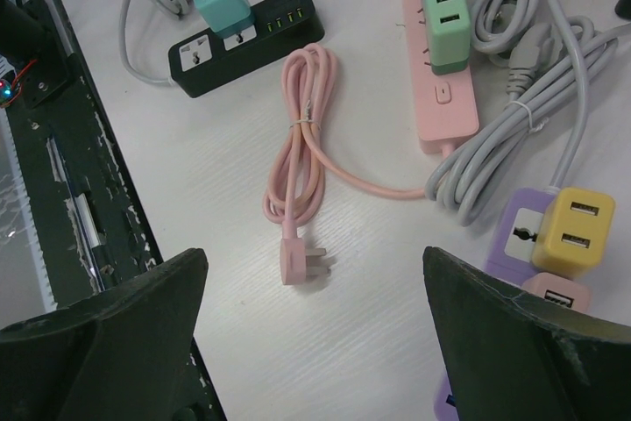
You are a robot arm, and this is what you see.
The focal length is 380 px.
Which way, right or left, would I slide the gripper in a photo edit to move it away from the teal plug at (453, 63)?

left

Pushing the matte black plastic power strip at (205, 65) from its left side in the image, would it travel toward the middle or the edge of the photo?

the middle

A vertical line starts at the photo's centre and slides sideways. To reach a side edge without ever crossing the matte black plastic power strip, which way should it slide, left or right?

right

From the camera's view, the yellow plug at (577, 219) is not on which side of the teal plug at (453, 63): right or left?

left

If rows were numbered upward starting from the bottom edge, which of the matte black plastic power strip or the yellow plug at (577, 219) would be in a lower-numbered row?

the yellow plug

